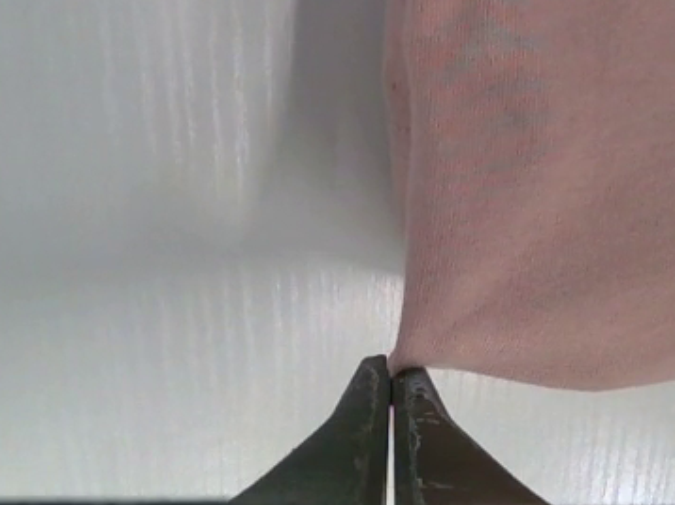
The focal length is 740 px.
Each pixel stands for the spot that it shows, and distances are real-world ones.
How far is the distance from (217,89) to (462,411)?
10.6cm

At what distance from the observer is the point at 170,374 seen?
0.175 meters

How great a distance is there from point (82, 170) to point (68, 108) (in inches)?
0.50

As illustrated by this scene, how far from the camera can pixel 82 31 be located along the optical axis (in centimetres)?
14.8

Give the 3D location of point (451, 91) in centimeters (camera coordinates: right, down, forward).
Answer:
(2.5, -3.6, 16.1)

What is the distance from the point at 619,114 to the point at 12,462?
0.546 feet

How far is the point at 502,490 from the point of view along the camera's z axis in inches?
3.12

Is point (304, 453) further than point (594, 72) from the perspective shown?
No

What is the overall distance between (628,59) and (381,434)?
11.6cm

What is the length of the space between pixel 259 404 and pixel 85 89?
0.083 m

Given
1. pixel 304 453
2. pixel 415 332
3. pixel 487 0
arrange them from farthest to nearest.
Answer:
pixel 415 332, pixel 487 0, pixel 304 453

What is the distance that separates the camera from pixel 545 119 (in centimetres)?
16.7

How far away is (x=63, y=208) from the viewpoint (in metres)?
0.158

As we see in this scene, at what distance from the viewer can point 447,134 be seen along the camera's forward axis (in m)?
0.164

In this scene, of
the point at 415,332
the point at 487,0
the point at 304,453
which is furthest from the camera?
the point at 415,332

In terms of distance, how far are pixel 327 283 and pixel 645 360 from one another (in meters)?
0.096

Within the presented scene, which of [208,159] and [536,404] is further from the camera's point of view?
[536,404]

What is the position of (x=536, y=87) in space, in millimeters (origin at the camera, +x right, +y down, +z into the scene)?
(45, -38, 165)

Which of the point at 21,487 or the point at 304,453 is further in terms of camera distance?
the point at 21,487

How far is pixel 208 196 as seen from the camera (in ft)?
0.537

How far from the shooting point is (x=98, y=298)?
16.5 centimetres

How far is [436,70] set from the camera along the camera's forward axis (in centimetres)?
15.9

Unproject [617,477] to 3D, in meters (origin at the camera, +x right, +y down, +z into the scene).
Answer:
(0.087, 0.070, 0.216)
